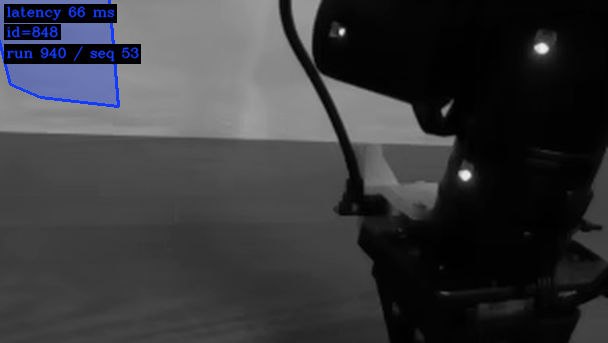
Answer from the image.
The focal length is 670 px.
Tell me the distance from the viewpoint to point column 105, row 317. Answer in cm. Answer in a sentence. The distance between the lens and point column 105, row 317 is 38.7 centimeters.
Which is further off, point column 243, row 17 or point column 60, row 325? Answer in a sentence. For point column 243, row 17 versus point column 60, row 325, the deeper object is point column 243, row 17.
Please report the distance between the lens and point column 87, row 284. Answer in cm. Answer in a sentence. Looking through the camera, point column 87, row 284 is about 41.0 centimeters away.
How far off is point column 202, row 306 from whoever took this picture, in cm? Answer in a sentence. Looking through the camera, point column 202, row 306 is about 42.0 centimeters away.
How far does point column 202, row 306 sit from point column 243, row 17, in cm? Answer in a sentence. The actual distance between point column 243, row 17 and point column 202, row 306 is close to 31.5 centimeters.
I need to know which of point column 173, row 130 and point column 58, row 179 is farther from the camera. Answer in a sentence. When point column 173, row 130 and point column 58, row 179 are compared by camera distance, the farther is point column 173, row 130.
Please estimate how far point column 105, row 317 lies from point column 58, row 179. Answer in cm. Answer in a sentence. Point column 105, row 317 and point column 58, row 179 sit about 18.4 centimeters from each other.
